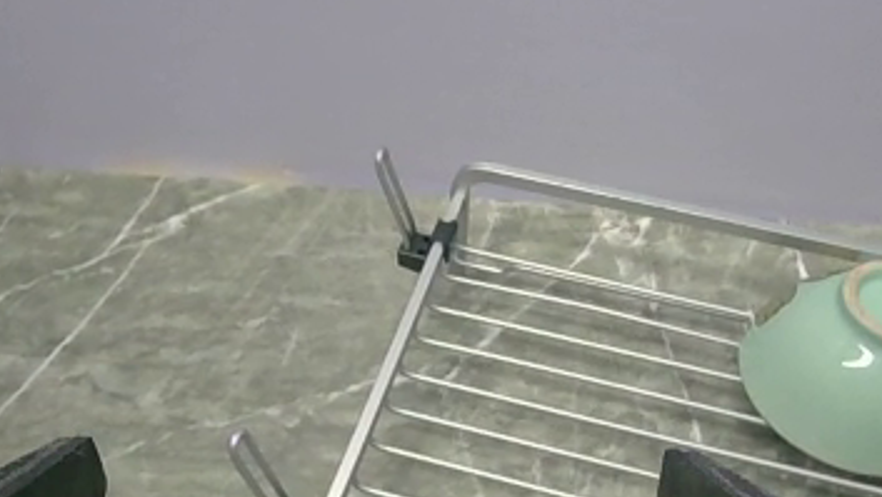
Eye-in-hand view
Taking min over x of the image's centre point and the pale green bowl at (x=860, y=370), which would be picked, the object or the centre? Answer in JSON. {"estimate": "the centre"}
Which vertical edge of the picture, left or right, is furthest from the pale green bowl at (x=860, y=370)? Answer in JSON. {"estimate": "left"}
